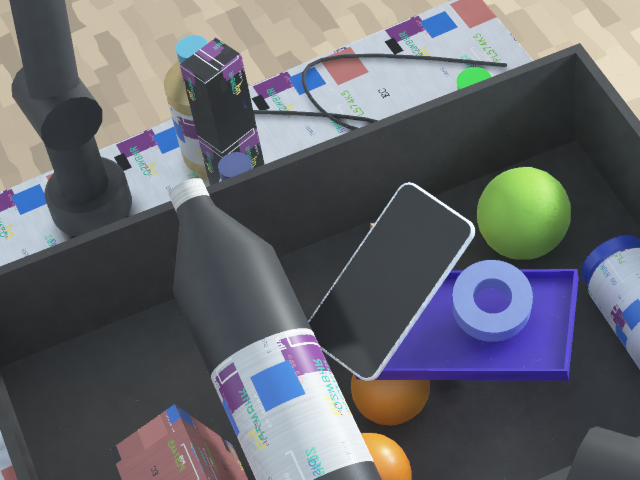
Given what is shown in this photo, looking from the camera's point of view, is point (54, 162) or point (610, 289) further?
point (54, 162)

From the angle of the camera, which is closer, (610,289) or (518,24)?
(610,289)

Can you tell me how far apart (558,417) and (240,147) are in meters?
0.378

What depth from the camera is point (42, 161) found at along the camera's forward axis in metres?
2.780

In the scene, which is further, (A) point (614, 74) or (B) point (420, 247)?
(A) point (614, 74)

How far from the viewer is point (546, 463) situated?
1.412 meters

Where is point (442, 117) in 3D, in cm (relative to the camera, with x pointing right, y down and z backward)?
(11.0, -11.0, -153.4)

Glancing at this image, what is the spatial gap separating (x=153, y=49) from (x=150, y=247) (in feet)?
4.778

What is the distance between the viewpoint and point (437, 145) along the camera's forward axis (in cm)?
155.9

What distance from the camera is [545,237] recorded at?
4.921 ft

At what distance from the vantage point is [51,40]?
57.37 inches

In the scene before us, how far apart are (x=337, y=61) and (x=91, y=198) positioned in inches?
11.93

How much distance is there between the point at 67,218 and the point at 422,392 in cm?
40.1

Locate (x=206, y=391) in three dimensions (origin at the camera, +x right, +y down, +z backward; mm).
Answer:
(-100, 133, -1497)

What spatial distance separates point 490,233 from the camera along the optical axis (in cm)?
150.9

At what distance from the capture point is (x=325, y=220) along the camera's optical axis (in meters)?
1.572

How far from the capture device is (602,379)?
145.8cm
